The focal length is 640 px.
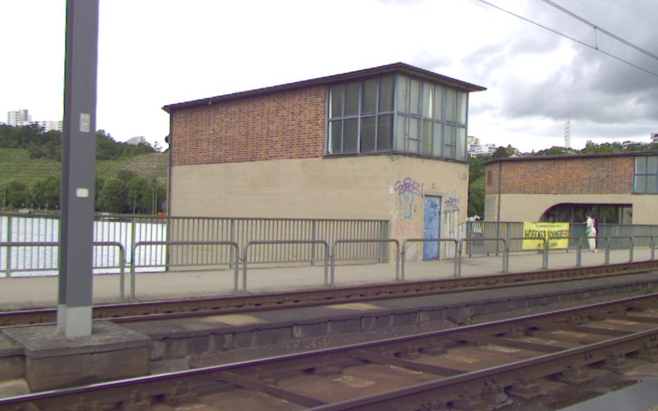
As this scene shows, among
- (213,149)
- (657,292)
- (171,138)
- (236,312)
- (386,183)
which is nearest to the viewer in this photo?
(236,312)

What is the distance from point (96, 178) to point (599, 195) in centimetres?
4104

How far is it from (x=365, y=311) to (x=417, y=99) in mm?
12969

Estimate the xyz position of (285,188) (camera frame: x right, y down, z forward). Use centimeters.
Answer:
(-147, -58, 2180)

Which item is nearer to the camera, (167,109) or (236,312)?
(236,312)

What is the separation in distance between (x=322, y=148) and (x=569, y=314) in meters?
12.7

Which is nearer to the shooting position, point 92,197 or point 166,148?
point 92,197

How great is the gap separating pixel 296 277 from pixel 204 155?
1250 cm

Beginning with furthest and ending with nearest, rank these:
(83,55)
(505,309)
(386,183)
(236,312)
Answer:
1. (386,183)
2. (505,309)
3. (236,312)
4. (83,55)

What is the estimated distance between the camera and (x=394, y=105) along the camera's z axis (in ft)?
61.4

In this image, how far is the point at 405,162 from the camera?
1890cm

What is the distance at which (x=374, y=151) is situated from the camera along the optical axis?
62.7 feet

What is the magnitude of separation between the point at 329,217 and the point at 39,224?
999 centimetres

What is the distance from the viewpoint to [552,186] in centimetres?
4396

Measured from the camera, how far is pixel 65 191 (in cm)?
557

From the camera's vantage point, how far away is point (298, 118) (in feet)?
70.3

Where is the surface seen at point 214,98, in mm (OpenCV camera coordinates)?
(-4452, -3961, 24631)

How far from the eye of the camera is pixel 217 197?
80.2 feet

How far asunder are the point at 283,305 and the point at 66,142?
373 cm

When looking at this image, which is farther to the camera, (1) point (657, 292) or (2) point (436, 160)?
(2) point (436, 160)

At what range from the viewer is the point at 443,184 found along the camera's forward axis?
66.8ft

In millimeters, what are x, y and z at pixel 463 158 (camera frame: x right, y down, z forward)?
(4301, -1444, 21048)

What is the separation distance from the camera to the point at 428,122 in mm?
19825
